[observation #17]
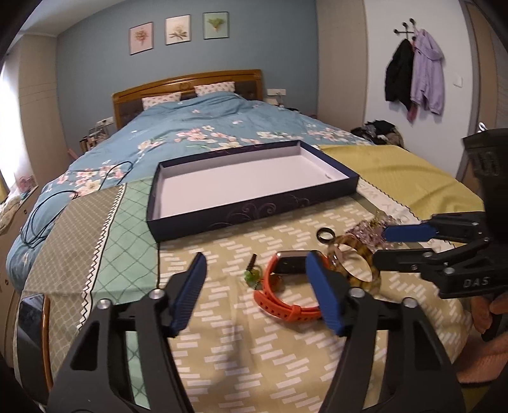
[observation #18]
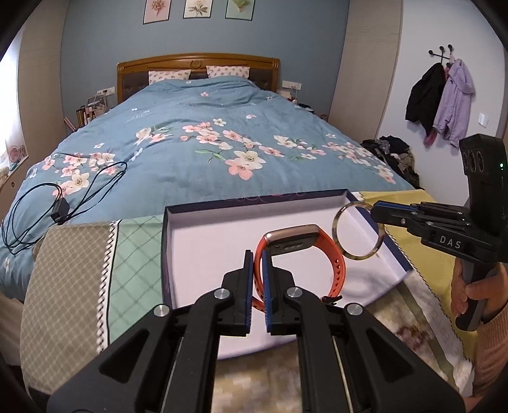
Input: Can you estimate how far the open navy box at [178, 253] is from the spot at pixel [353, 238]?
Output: 25 cm
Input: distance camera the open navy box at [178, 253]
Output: 22 cm
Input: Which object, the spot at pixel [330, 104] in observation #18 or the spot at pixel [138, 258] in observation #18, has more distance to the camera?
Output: the spot at pixel [330, 104] in observation #18
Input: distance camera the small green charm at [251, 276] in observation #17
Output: 16 cm
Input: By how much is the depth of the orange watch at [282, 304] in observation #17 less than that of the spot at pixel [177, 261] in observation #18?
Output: 9 cm
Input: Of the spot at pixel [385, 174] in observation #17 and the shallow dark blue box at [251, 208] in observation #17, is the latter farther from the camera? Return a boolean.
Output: false
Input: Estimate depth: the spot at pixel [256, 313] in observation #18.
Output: 18 cm
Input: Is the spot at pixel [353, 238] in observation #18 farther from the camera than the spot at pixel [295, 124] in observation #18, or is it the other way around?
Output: the spot at pixel [295, 124] in observation #18
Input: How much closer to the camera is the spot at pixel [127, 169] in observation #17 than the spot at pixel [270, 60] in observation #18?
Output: 108 cm
